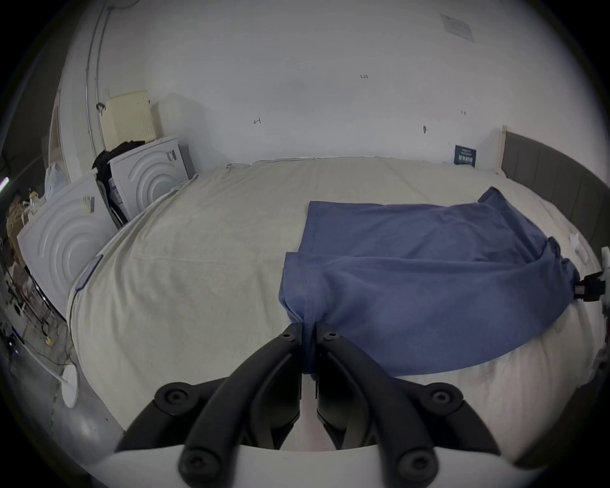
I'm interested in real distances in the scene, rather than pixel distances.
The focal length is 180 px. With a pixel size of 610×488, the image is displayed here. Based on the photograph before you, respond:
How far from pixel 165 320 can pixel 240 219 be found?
261 mm

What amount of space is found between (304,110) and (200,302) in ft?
3.422

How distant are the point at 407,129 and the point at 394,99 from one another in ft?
0.600

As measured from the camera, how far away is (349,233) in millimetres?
290

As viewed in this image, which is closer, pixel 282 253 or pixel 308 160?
pixel 282 253

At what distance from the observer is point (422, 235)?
25.7cm

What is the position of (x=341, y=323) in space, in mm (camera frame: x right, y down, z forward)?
(33, 72, 154)

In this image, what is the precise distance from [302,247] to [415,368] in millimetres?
219

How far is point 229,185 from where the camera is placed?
631 mm

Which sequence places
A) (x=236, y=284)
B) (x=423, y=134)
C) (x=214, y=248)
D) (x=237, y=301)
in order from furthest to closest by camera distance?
(x=423, y=134), (x=214, y=248), (x=236, y=284), (x=237, y=301)

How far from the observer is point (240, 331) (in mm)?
184

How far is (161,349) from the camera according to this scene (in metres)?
0.159

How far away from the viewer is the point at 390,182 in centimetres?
48.9

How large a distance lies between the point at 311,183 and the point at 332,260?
347mm

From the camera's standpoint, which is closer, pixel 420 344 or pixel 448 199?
pixel 420 344

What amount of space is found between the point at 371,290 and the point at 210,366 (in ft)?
0.641

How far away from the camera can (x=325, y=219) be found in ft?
1.099

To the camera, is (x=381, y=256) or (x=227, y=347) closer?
(x=227, y=347)

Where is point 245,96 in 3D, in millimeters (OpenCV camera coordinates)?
(-362, -895, 814)

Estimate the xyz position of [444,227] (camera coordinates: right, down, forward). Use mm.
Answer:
(255, -33, 268)

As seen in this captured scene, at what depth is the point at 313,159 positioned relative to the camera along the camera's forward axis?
0.832 metres

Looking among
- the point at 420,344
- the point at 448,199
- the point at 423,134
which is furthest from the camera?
the point at 423,134

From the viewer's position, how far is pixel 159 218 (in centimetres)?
48.0
